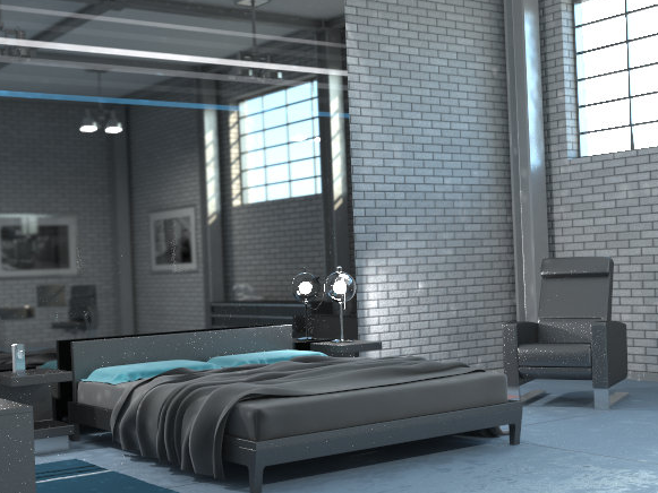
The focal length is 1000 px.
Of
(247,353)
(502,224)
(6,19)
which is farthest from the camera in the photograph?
(502,224)

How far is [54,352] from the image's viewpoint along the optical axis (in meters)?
6.70

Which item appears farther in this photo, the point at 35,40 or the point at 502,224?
the point at 502,224

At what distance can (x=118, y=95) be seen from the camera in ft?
23.2

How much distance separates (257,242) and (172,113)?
1.20 metres

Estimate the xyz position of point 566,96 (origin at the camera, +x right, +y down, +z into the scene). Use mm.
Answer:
(2189, -1388, 9569)

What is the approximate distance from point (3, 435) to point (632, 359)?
6958 mm

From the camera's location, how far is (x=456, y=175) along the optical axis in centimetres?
936

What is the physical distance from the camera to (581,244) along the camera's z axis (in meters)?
9.44

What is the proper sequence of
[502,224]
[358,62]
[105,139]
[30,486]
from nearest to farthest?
[30,486] < [105,139] < [358,62] < [502,224]

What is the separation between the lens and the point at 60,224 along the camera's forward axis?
22.2 feet

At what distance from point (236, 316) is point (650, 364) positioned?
3.72 meters

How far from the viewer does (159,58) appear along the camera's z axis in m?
7.30

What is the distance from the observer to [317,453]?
510 cm

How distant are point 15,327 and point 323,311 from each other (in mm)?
2602

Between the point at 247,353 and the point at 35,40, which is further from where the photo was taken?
the point at 247,353

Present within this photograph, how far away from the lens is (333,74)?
8310mm

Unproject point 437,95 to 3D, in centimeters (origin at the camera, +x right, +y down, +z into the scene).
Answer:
(98, -137, 925)

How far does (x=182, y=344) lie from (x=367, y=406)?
2183 millimetres

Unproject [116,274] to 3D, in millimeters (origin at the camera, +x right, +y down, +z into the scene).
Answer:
(-1505, 196, 7005)

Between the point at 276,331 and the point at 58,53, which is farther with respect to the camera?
the point at 276,331

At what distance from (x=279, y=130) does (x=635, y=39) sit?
11.3ft

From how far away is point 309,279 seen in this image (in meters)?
8.07
